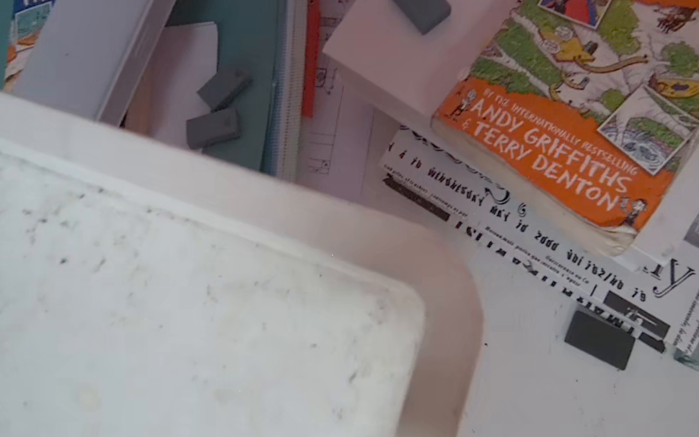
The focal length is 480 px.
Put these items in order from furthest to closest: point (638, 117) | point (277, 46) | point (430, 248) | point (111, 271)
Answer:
point (277, 46), point (638, 117), point (111, 271), point (430, 248)

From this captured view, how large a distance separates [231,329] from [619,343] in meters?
0.312

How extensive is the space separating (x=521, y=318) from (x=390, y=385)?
258mm

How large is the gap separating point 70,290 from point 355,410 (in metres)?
0.113

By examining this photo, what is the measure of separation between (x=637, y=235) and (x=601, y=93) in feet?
0.266

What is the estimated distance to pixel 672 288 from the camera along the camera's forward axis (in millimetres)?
322

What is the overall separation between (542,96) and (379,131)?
0.566ft

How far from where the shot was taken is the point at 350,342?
15.7cm

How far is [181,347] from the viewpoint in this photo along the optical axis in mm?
169

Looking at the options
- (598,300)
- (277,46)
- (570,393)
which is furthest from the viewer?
(277,46)

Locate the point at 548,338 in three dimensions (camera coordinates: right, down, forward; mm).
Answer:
(157, 88, 369)

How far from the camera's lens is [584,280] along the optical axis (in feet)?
1.098

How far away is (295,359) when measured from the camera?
159 mm

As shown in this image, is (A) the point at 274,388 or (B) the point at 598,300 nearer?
(A) the point at 274,388

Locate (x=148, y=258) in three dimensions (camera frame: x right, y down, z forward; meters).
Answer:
(-0.072, 0.014, 0.178)

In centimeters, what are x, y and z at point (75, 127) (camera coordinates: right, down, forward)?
(-8.9, -2.8, 16.3)

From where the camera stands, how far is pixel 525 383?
1.202ft

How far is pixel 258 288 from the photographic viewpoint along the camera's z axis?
16.7 centimetres

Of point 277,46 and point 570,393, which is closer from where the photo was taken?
point 570,393

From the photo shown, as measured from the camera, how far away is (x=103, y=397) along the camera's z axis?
171 millimetres

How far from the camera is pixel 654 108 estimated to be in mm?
262

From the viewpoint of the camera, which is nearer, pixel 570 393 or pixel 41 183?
pixel 41 183

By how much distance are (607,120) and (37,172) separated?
0.282 meters
